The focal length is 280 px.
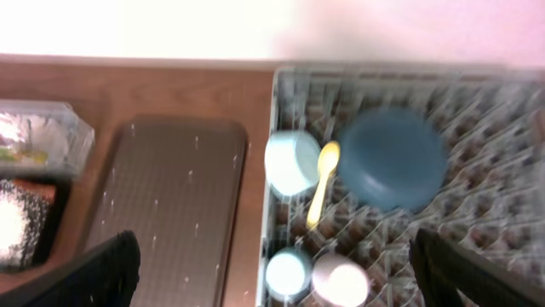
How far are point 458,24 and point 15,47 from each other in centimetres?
103.7

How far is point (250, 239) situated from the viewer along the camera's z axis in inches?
20.74

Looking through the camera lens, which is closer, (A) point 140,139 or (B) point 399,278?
(B) point 399,278

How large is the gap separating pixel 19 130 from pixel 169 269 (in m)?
0.466

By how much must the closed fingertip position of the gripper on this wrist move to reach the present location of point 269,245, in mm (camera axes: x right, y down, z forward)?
(-1, 120, 366)

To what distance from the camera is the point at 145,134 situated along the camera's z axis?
0.621 metres

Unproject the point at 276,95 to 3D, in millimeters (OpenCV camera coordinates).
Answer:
(12, -108, 532)

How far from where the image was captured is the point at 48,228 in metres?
0.543

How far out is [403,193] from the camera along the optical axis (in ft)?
1.454

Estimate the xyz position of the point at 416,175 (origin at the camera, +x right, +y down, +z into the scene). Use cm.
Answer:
(23.9, 3.7, 44.7)

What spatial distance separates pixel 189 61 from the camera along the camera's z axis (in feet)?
2.263

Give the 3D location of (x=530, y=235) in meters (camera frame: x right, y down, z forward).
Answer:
(0.439, 0.141, 0.462)

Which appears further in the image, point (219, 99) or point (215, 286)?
point (219, 99)

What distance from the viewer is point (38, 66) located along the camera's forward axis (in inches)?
28.31

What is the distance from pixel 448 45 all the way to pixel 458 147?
0.707 ft

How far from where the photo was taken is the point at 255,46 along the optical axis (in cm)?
63.0

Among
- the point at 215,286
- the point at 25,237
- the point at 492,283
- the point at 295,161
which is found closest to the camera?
the point at 492,283

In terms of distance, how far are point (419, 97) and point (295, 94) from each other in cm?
25.1

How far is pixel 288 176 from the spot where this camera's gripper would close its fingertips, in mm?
366

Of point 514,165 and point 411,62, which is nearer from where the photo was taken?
point 514,165

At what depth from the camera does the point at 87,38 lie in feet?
2.148

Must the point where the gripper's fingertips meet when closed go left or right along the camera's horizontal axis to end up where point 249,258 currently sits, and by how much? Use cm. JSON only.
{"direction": "left", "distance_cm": 3.9}

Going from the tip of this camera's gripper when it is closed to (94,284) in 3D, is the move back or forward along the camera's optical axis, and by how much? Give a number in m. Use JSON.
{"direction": "back", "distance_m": 0.018}

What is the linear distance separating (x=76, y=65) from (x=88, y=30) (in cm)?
13.3

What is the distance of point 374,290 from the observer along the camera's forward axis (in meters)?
0.469

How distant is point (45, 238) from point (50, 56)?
19.12 inches

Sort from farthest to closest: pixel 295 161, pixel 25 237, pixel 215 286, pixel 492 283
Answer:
1. pixel 25 237
2. pixel 215 286
3. pixel 295 161
4. pixel 492 283
